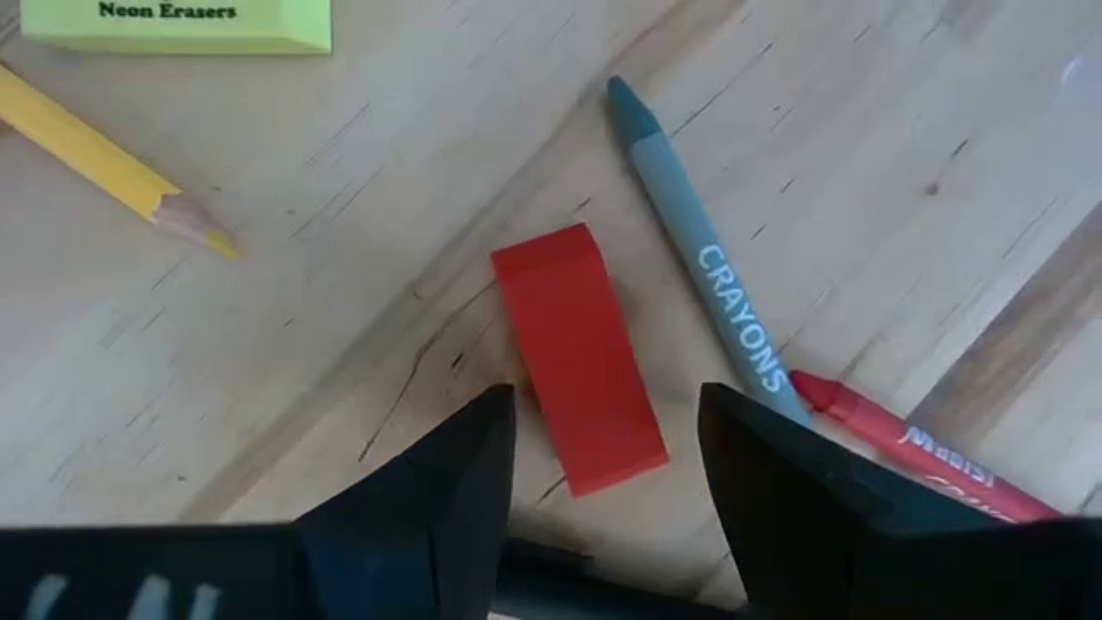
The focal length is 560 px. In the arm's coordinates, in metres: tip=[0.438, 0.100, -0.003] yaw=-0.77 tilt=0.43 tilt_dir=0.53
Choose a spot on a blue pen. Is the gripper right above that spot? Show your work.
Blue pen: pixel (755, 360)
Spot straight below the gripper: (617, 405)
Error right in the image ≈ 0.029 m
Error up in the image ≈ 0.009 m
Image right, in the arm's axes = (cos(yaw), sin(yaw)) = (cos(-0.77), sin(-0.77)) = (0.718, -0.696)
Image up, in the arm's axes = (-sin(yaw), cos(yaw)) = (0.696, 0.718)
Move = error right · image right + error up · image up = 0.029 · (0.718, -0.696) + 0.009 · (0.696, 0.718) = (0.027, -0.014) m
New position = tip + move = (0.438, 0.100) + (0.027, -0.014) = (0.465, 0.086) m
Distance to move = √(0.027² + (-0.014)²) = 0.030 m
Lined up (within 0.02 m)? 0.030 ≥ 0.02, so no
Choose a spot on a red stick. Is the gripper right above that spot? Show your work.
Red stick: pixel (966, 481)
Spot straight below the gripper: (617, 405)
Error right in the image ≈ 0.078 m
Error up in the image ≈ -0.017 m
Image right, in the arm's axes = (cos(yaw), sin(yaw)) = (cos(-0.77), sin(-0.77)) = (0.718, -0.696)
Image up, in the arm's axes = (-sin(yaw), cos(yaw)) = (0.696, 0.718)
Move = error right · image right + error up · image up = 0.078 · (0.718, -0.696) + (-0.017) · (0.696, 0.718) = (0.044, -0.066) m
New position = tip + move = (0.438, 0.100) + (0.044, -0.066) = (0.482, 0.034) m
Distance to move = √(0.044² + (-0.066)²) = 0.079 m
Lined up (within 0.02 m)? 0.079 ≥ 0.02, so no
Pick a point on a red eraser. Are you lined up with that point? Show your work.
Red eraser: pixel (553, 276)
Spot straight below the gripper: (617, 405)
Error right in the image ≈ -0.014 m
Error up in the image ≈ 0.024 m
Image right, in the arm's axes = (cos(yaw), sin(yaw)) = (cos(-0.77), sin(-0.77)) = (0.718, -0.696)
Image up, in the arm's axes = (-sin(yaw), cos(yaw)) = (0.696, 0.718)
Move = error right · image right + error up · image up = -0.014 · (0.718, -0.696) + 0.024 · (0.696, 0.718) = (0.007, 0.027) m
New position = tip + move = (0.438, 0.100) + (0.007, 0.027) = (0.445, 0.127) m
Distance to move = √(0.007² + 0.027²) = 0.028 m
Lined up (within 0.02 m)? 0.028 ≥ 0.02, so no
